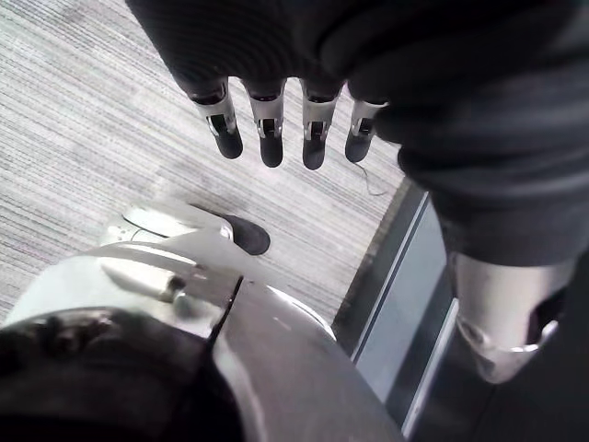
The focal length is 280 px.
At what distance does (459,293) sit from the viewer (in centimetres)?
8.4

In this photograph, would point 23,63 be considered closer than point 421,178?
No

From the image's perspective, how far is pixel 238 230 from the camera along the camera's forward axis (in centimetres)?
54.5

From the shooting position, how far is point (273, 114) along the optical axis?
0.483 feet

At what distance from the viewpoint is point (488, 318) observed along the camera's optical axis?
8.0cm

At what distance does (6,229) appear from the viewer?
464mm

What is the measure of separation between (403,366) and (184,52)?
0.610m

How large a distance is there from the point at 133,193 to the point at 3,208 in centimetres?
20.1

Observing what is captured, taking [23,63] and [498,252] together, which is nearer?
[498,252]

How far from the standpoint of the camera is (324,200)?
0.595 m

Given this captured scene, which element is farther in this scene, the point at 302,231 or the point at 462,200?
the point at 302,231

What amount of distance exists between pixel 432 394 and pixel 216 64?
669 mm

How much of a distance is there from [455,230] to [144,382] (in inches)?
3.76

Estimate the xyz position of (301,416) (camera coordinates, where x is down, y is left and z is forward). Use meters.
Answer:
(0.058, 0.001, 0.088)

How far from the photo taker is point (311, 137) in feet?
0.547

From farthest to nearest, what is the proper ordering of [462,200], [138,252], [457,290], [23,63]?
[23,63], [138,252], [457,290], [462,200]

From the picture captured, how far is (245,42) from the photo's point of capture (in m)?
0.075

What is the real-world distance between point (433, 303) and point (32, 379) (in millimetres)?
591

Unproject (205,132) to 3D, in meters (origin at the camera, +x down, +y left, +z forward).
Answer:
(-0.185, 0.188, 0.537)

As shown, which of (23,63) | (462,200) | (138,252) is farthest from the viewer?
(23,63)

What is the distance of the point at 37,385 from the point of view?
7.5 cm

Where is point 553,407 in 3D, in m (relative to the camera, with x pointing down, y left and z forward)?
(0.325, -0.453, 0.507)

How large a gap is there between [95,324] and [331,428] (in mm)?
83
